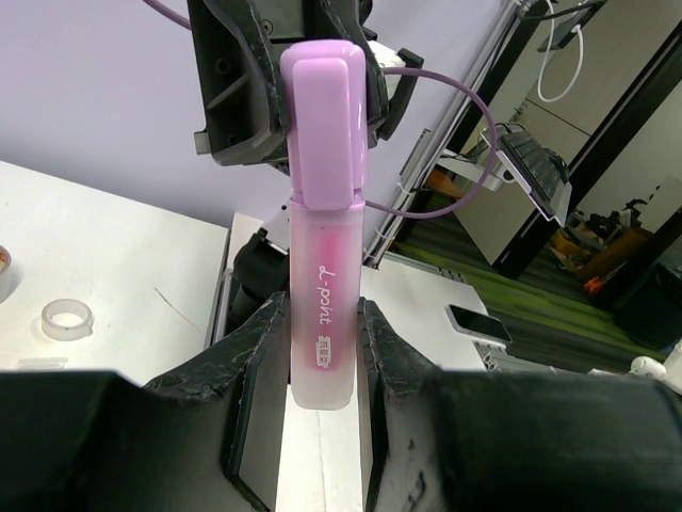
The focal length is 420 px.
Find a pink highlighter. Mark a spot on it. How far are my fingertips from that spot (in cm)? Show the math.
Where the fingertips would meet: pixel (323, 306), depth ≈ 14.9 cm
Pink highlighter: pixel (323, 72), depth ≈ 11.1 cm
Forward = object depth − fingertip depth = 11.1 − 14.9 = -3.8 cm
Right of the fingertips ≈ 0.1 cm
Down from the fingertips ≈ -6.7 cm
Straight-line distance = √(forward² + right² + down²) = √((-3.8)² + 0.1² + (-6.7)²) = 7.7 cm
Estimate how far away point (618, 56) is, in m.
2.924
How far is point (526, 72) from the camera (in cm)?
336.6
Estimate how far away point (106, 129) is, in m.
0.711
